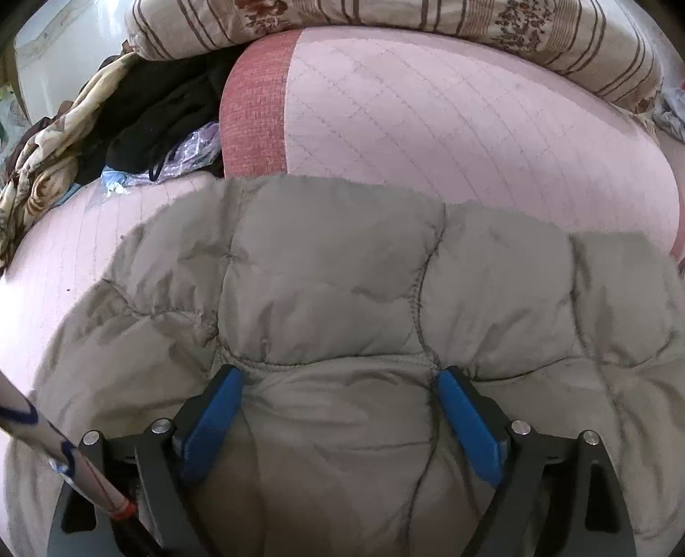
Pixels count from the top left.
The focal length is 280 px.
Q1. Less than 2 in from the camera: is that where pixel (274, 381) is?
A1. no

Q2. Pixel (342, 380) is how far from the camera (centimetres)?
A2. 9.8 cm from the camera.

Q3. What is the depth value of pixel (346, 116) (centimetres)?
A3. 22.0 cm from the camera.

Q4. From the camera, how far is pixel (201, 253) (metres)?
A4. About 0.114 m from the camera.

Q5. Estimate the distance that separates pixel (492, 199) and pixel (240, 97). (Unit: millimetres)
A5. Looks like 282 mm.

